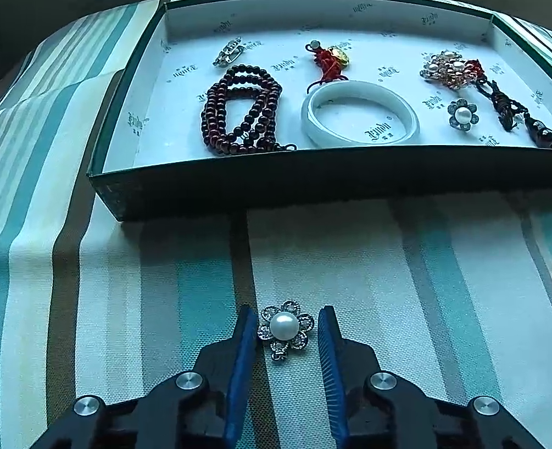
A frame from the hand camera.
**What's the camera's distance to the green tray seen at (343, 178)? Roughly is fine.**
147 mm.

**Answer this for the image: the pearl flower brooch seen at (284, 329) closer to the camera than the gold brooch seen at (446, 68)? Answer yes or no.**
Yes.

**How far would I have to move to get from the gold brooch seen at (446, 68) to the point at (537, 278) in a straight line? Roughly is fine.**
166 mm.

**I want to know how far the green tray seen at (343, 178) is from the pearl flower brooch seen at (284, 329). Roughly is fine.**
69 mm.

